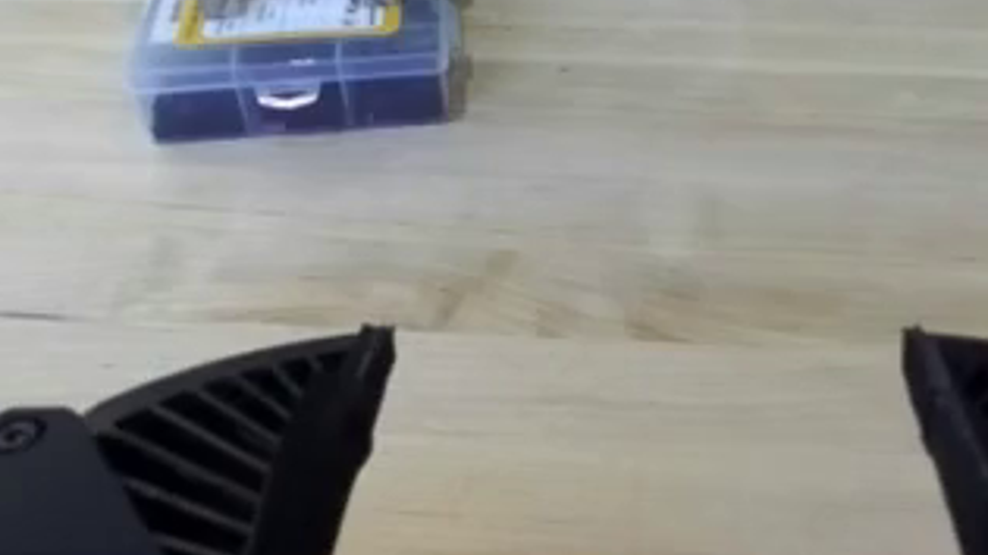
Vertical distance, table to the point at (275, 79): 3.0 centimeters
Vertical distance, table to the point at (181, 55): 3.5 centimeters
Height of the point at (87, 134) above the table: 0.0 centimeters
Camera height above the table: 28.6 centimeters
